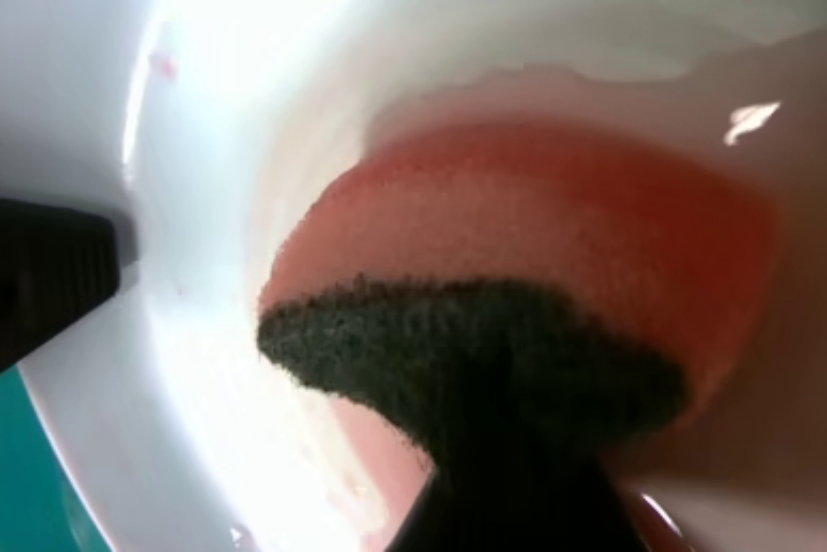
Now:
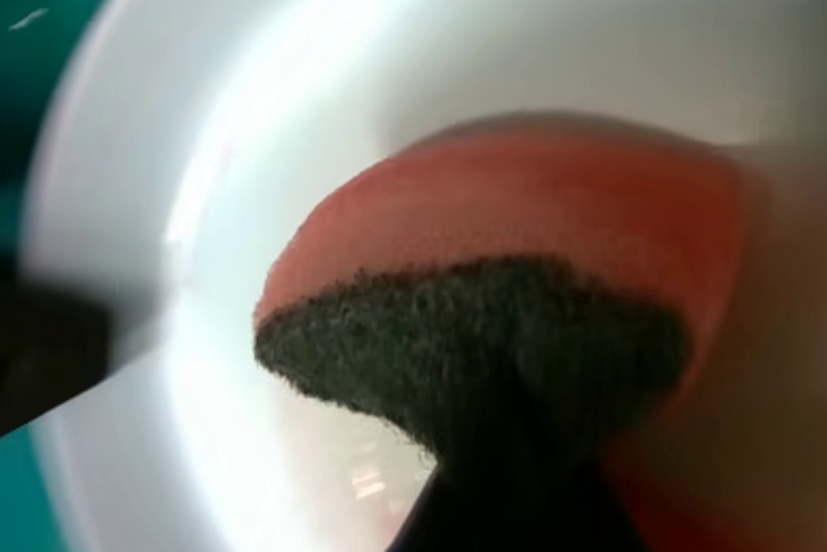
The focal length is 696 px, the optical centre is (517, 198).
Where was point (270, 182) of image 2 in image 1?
[133, 41]
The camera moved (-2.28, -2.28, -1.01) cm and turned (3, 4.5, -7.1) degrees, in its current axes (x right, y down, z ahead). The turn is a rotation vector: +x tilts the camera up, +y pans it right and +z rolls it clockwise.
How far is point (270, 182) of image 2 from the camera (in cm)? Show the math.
In image 1: (133, 41)
Lens distortion: small
Corrected for the turn = (133, 41) rotated by (-3, -4.5, 7.1) degrees = (85, 21)
Disparity in x = 85 - 270 = -185 px
Pixels from centre = 85 - 517 = -432 px
Depth = (focal length * move right - pixels from centre * move ahead) / disparity = (696 * (-2.28) - (-432) * (-1.01)) / (-185) = (-1586.88 - 436.32) / (-185) = -2023.2 / (-185) = 10.9 cm
